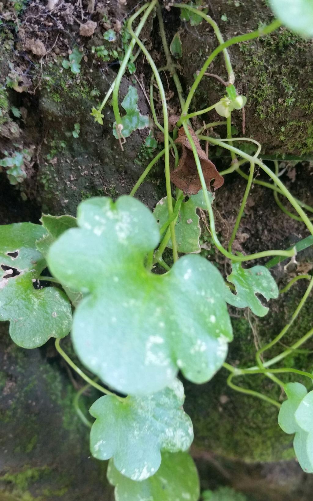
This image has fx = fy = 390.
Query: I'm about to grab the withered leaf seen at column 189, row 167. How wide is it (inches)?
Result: My estimate is 0.5in.
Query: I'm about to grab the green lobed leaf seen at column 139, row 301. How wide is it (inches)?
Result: My estimate is 1.7in.
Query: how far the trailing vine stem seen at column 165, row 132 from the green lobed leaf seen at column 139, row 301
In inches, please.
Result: Straight line: 2.3in.
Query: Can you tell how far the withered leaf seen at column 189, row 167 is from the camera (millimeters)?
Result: About 121mm from the camera.
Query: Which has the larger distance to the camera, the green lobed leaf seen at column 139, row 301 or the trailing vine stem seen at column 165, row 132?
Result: Probably the trailing vine stem.
